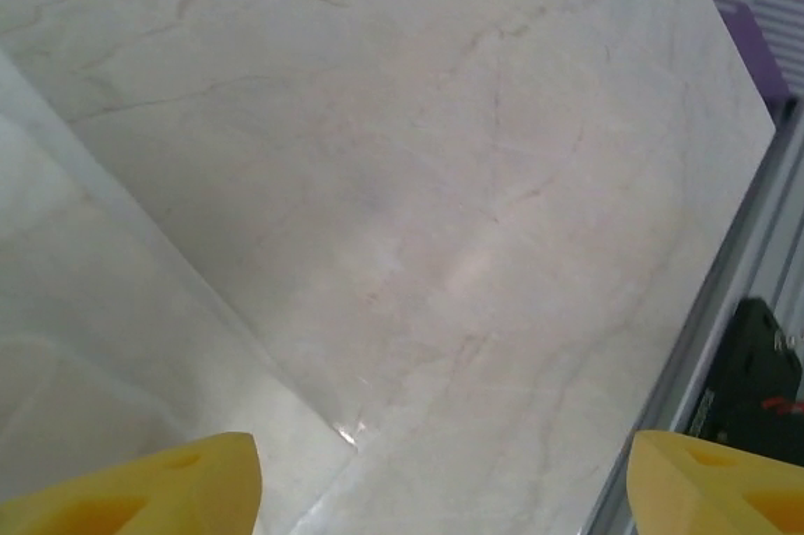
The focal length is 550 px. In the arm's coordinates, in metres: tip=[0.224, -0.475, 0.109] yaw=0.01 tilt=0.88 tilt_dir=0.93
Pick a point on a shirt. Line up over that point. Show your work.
Shirt: pixel (112, 351)
Going straight down, the gripper lands at: (271, 424)
Error right in the picture ≈ -0.043 m
Error up in the picture ≈ 0.020 m
Picture right, in the arm's axes = (cos(yaw), sin(yaw)) = (cos(0.01), sin(0.01)) = (1.000, 0.010)
Picture up, in the arm's axes = (-sin(yaw), cos(yaw)) = (-0.010, 1.000)
Move = error right * picture right + error up * picture up = -0.043 * (1.000, 0.010) + 0.020 * (-0.010, 1.000) = (-0.043, 0.020) m
New position = tip + move = (0.224, -0.475) + (-0.043, 0.020) = (0.181, -0.455) m
Distance to move = sqrt((-0.043)^2 + 0.020^2) = 0.047 m
Lined up before the move (within 0.02 m)? 0.047 >= 0.02, so no
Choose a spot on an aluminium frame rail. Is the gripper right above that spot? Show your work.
Aluminium frame rail: pixel (751, 253)
Going straight down, the gripper lands at: (271, 424)
Error right in the picture ≈ 0.294 m
Error up in the picture ≈ 0.085 m
Picture right, in the arm's axes = (cos(yaw), sin(yaw)) = (cos(0.01), sin(0.01)) = (1.000, 0.010)
Picture up, in the arm's axes = (-sin(yaw), cos(yaw)) = (-0.010, 1.000)
Move = error right * picture right + error up * picture up = 0.294 * (1.000, 0.010) + 0.085 * (-0.010, 1.000) = (0.293, 0.088) m
New position = tip + move = (0.224, -0.475) + (0.293, 0.088) = (0.517, -0.387) m
Distance to move = sqrt(0.293^2 + 0.088^2) = 0.306 m
Lined up (within 0.02 m)? 0.306 >= 0.02, so no
